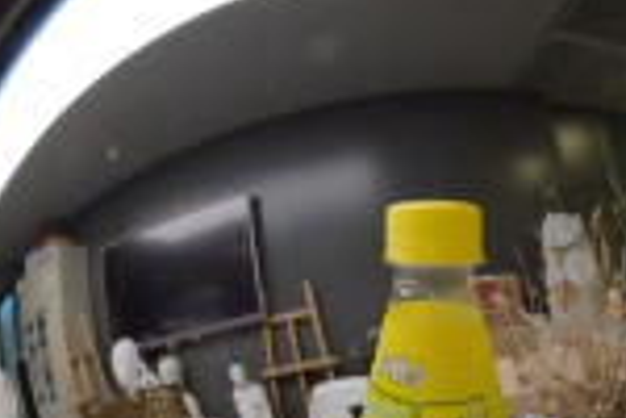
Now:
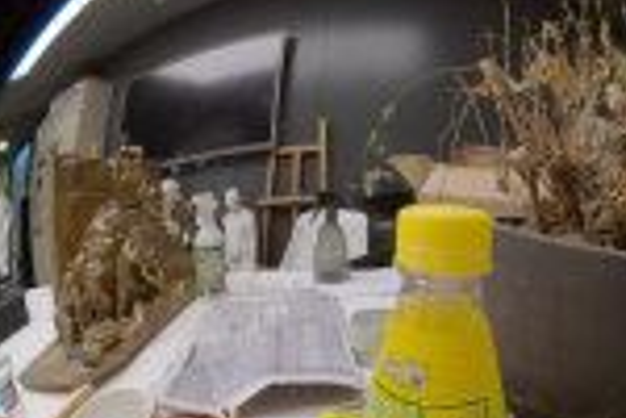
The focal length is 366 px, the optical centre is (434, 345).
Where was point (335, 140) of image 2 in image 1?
[324, 301]
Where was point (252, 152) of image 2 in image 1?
[246, 324]
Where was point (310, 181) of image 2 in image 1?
[309, 347]
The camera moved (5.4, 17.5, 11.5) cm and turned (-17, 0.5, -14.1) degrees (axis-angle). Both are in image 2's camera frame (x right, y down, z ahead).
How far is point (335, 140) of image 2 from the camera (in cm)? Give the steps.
In image 1: (324, 301)
Lens distortion: too large to triangulate
Estimated depth ~ 200.6 cm
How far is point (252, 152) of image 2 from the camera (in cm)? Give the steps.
In image 1: (246, 324)
Lens distortion: too large to triangulate
Estimated depth ~ 196.4 cm
